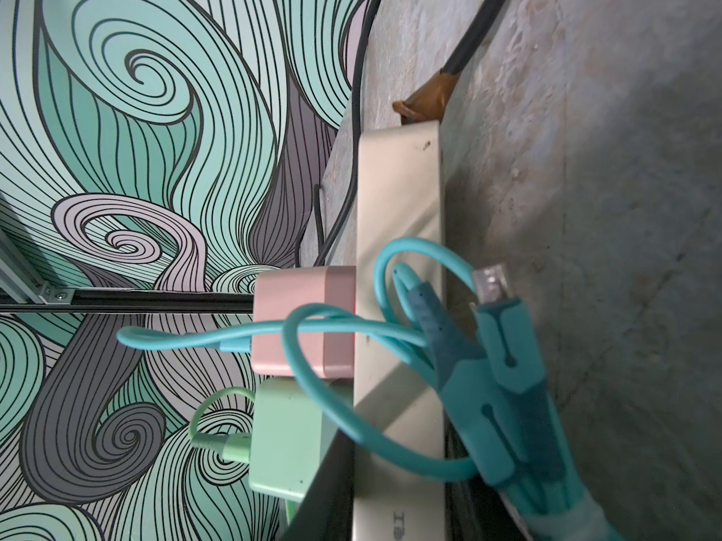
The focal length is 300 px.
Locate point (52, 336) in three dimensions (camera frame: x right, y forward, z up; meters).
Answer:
(-0.528, 0.598, -0.107)

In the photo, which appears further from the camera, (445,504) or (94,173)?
(94,173)

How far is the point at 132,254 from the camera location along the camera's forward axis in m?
0.55

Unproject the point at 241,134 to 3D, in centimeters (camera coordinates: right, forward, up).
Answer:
(-14.1, 38.4, 15.3)

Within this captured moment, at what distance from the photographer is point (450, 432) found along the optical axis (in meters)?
0.08

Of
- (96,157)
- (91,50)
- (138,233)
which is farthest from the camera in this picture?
(138,233)

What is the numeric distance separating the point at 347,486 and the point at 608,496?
0.06 m

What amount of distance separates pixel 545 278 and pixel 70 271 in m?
0.72

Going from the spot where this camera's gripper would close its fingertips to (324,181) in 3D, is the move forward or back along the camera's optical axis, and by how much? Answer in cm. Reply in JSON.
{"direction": "forward", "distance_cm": 28.3}

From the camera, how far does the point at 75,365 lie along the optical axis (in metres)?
0.59

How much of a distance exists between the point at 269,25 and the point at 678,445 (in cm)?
37.6

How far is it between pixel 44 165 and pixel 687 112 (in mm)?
557

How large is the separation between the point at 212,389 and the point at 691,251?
70.5 cm

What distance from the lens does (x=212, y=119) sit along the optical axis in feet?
1.20

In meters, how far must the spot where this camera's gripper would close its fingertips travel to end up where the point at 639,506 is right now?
0.06

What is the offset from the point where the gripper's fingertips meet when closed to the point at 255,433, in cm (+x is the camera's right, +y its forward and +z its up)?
(-5.7, 4.2, -1.5)

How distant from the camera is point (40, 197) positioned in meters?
0.44

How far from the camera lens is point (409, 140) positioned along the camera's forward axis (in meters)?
0.10

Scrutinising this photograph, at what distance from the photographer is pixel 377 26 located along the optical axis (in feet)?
0.79

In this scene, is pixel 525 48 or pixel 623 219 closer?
pixel 623 219

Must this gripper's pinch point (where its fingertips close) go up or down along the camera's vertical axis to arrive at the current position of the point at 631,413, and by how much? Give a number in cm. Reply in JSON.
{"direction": "up", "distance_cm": 1.8}

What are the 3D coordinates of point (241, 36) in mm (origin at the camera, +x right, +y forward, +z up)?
(-111, 302, 207)

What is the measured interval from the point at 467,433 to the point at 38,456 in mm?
710

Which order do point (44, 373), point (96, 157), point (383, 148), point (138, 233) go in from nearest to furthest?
point (383, 148) → point (96, 157) → point (138, 233) → point (44, 373)

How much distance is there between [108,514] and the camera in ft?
1.68

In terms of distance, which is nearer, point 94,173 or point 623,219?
point 623,219

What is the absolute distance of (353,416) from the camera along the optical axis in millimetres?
78
